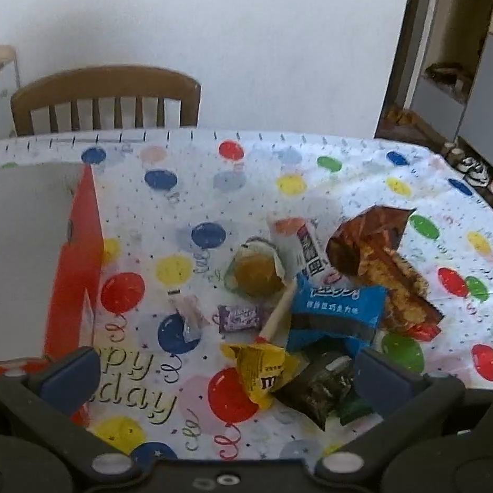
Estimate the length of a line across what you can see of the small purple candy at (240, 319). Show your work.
Real span: about 4.2 cm
Edge pixels: (217, 319), (264, 321)
Span in the image = sqrt((264 - 217)^2 + (321 - 319)^2) = 47 px
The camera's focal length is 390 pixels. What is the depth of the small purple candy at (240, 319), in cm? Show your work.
Distance = focal length * real span / span in the image = 390 * 4.2 / 47 = 34.9 cm
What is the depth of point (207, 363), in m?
0.315
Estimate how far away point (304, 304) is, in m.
0.320
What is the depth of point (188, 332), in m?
0.325
